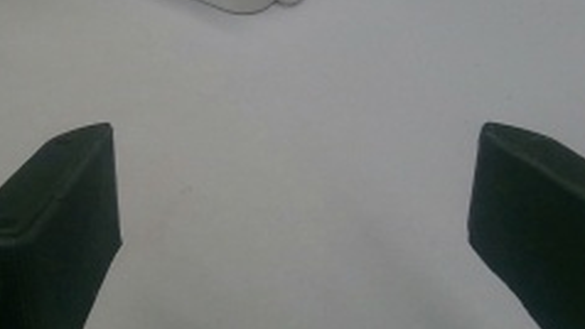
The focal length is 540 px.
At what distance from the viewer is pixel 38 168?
7.8 centimetres

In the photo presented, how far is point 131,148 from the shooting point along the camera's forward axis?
209 mm

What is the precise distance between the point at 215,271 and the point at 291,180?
49 millimetres

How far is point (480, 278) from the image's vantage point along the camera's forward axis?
19.0cm

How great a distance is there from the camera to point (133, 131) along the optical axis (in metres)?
0.216

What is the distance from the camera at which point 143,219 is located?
187mm

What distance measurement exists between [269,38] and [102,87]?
9.0 centimetres

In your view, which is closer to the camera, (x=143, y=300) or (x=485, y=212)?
(x=485, y=212)

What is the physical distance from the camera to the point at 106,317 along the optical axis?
16.1 cm

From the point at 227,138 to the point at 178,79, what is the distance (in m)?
0.044

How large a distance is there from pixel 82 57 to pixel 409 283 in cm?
17.5

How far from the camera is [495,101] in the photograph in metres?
0.258

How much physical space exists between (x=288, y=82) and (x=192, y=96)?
4.6 centimetres

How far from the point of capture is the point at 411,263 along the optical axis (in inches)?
7.49

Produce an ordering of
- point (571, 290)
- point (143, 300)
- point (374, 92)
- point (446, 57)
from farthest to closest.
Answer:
point (446, 57) → point (374, 92) → point (143, 300) → point (571, 290)

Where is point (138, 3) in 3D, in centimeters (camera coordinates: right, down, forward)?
(-8.5, -8.9, 28.1)

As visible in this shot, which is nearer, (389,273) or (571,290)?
(571,290)

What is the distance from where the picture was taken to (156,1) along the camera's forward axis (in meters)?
0.285

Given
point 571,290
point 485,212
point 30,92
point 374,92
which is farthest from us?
point 374,92

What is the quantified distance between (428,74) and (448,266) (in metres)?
0.110

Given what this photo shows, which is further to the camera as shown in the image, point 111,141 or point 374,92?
point 374,92

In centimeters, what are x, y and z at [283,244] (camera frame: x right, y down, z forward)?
(-0.4, 2.7, 18.8)

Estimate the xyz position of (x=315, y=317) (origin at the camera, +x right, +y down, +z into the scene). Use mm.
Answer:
(7, 47, 171)
